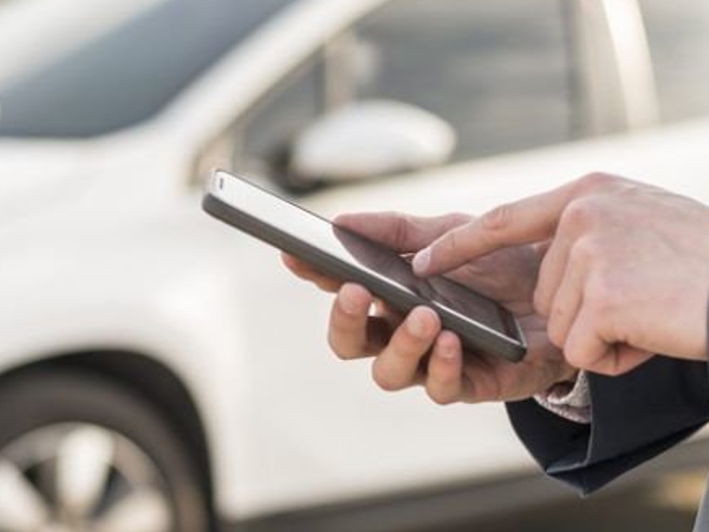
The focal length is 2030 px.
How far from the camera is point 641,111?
15.8ft

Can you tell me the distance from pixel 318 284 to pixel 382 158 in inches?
104

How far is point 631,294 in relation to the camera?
4.40 feet

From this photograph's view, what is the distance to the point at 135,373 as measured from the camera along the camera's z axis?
4.14 m

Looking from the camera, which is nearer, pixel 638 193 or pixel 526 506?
pixel 638 193

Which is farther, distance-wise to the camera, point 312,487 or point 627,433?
point 312,487

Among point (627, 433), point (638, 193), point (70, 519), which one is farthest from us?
point (70, 519)

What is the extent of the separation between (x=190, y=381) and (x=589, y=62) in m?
1.31

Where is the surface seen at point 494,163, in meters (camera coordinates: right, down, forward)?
(0.31, -0.23, 4.57)

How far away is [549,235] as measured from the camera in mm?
1436

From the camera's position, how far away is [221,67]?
4397 millimetres

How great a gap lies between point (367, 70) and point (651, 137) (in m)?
0.71

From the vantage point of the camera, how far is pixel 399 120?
431cm

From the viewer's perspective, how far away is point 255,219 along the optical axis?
1.61m

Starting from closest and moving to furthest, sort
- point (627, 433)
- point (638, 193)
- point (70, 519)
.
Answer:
point (638, 193)
point (627, 433)
point (70, 519)

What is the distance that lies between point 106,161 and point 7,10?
131 centimetres

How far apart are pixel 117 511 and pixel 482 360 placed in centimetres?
257

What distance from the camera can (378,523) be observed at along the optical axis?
440 centimetres

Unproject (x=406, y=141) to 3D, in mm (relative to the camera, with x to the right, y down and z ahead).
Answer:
(109, -261, 4290)

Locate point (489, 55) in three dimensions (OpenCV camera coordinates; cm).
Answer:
(31, -48, 470)

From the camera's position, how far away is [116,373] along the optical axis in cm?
414

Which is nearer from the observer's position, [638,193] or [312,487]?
[638,193]

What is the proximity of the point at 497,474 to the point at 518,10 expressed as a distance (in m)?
1.09
